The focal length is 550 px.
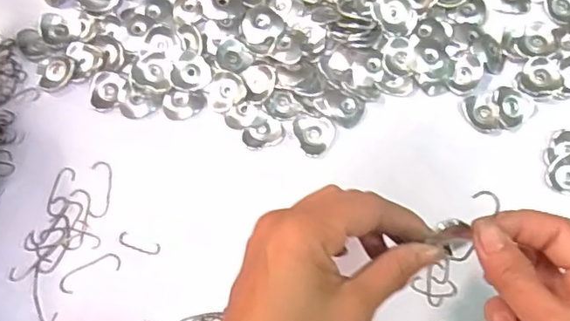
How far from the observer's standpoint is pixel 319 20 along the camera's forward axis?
19.34 inches

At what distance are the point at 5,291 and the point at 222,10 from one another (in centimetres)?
29.2

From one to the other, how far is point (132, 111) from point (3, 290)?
0.562ft

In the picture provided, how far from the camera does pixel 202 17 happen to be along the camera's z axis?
0.505 m

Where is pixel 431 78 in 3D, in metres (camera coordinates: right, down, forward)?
(0.129, -0.072, 0.477)

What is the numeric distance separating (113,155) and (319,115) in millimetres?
179

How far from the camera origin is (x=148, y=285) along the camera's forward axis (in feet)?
1.467

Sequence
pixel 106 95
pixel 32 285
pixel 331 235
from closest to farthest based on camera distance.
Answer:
pixel 331 235 → pixel 32 285 → pixel 106 95

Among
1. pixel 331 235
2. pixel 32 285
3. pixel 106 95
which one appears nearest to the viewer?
pixel 331 235

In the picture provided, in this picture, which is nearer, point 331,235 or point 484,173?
point 331,235

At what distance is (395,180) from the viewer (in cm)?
46.5

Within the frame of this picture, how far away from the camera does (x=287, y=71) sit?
0.479 meters

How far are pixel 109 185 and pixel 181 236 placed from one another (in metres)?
0.076

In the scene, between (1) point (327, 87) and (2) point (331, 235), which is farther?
(1) point (327, 87)

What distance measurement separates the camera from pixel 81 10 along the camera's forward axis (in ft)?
1.674

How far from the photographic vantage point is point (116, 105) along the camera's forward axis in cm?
48.8

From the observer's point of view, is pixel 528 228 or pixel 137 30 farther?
pixel 137 30

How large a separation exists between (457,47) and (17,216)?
39.9 centimetres

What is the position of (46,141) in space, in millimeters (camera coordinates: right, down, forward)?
(-203, -17, 484)

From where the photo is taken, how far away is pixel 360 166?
1.530 ft

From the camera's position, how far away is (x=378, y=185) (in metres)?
0.463

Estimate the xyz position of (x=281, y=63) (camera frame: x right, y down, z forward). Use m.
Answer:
(-0.003, -0.086, 0.482)

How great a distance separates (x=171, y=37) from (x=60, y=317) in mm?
245
